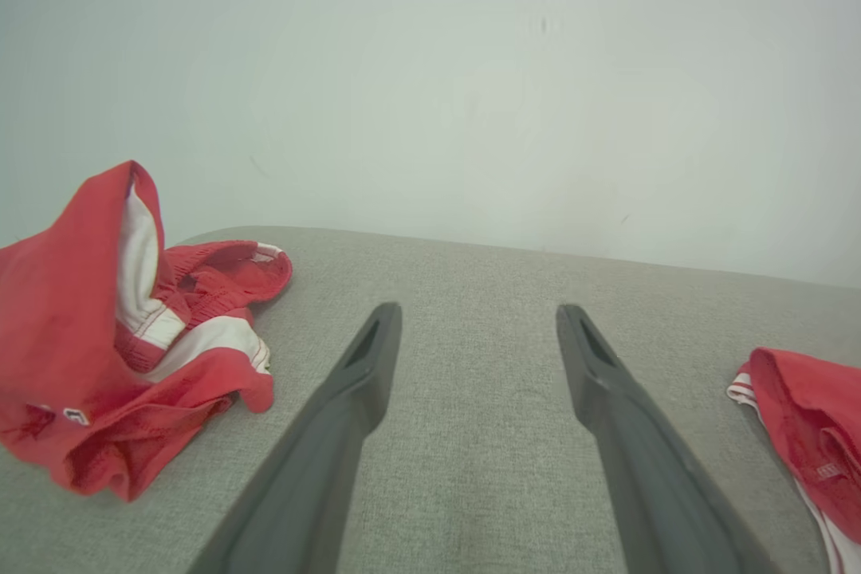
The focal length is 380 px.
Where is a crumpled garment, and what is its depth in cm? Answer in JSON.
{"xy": [57, 320], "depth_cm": 16.1}
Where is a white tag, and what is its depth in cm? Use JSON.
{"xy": [75, 414], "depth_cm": 16.4}
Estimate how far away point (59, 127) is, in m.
0.553
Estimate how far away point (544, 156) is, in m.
0.574
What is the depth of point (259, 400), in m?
0.216
